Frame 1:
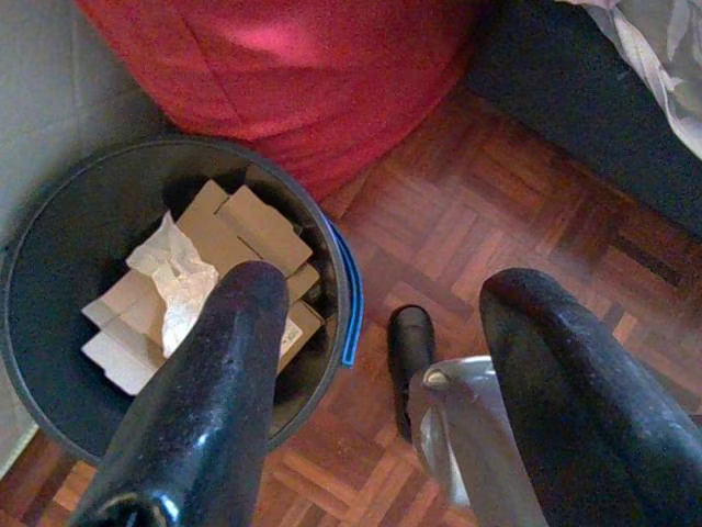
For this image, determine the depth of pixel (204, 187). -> 476 mm.
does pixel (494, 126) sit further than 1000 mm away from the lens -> No.
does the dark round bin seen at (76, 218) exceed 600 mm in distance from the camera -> No.
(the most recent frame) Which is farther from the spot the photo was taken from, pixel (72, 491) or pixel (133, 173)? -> Pixel (72, 491).
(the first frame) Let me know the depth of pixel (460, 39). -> 542 mm.
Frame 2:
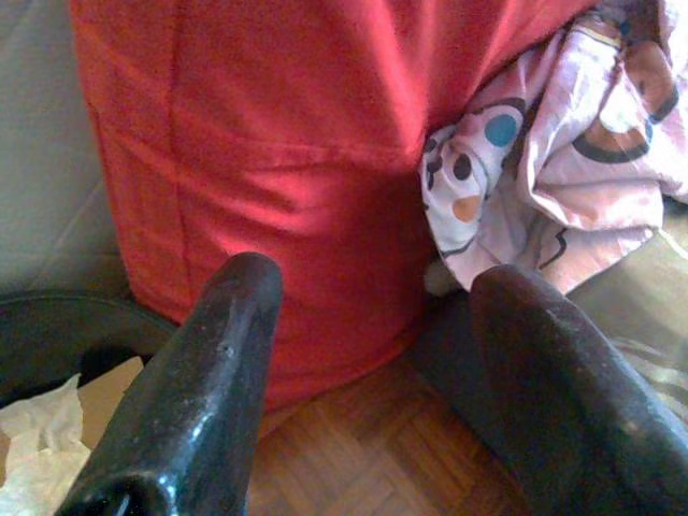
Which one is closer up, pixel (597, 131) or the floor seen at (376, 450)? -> Pixel (597, 131).
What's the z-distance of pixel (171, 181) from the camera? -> 263 mm.
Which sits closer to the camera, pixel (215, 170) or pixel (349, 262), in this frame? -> Pixel (215, 170).
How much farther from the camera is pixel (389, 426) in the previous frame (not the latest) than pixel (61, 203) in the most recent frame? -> 290 mm.
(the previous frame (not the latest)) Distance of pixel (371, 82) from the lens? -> 442 mm.
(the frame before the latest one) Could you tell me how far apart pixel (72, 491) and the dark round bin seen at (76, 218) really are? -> 470 mm.
